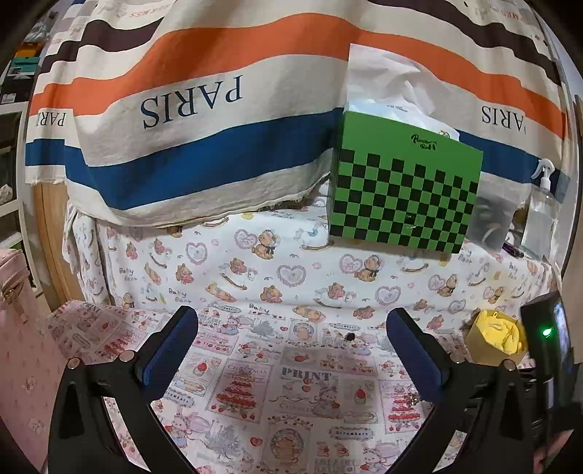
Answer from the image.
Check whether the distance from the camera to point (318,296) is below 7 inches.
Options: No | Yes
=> No
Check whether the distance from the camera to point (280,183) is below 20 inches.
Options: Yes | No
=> Yes
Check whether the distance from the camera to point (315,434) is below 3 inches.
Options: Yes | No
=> No
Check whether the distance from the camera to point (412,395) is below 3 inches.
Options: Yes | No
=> No
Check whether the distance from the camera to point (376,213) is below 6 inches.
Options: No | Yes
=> No
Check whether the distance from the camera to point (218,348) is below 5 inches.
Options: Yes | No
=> No
